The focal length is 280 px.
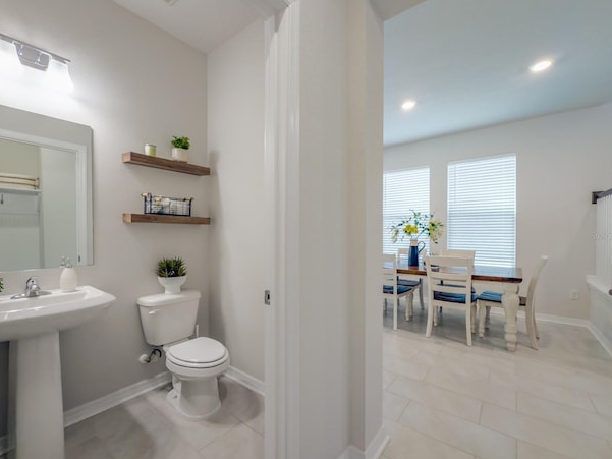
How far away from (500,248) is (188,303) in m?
4.14

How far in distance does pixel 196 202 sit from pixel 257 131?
2.62 feet

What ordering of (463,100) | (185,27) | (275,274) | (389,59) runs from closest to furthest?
(275,274)
(185,27)
(389,59)
(463,100)

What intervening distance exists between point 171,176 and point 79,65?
832mm

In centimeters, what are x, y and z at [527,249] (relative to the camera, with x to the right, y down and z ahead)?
(299, 28, 383)

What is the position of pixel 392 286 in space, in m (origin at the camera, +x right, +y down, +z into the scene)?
(1.08, 0.72, 3.52)

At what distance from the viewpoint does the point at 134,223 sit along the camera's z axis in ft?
6.58

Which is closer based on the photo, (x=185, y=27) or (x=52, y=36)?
(x=52, y=36)

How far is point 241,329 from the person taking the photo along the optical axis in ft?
7.26

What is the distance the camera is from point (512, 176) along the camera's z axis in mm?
3943

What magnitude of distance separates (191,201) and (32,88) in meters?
1.10

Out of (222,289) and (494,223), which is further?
(494,223)

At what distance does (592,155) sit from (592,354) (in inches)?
91.8

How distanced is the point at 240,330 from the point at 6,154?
1.79m

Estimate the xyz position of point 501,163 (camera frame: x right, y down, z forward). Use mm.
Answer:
(2746, -924, 4023)

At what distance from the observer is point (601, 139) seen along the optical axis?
3.40 meters

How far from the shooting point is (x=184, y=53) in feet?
7.56

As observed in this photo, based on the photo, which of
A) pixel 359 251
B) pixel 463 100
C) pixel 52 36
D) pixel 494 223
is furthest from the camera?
pixel 494 223

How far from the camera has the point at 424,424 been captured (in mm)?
1719

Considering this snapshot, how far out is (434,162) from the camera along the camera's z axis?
4.57 meters

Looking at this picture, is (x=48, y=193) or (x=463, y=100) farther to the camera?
(x=463, y=100)

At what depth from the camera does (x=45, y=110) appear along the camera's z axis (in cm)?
165

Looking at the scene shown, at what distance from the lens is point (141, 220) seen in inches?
76.1
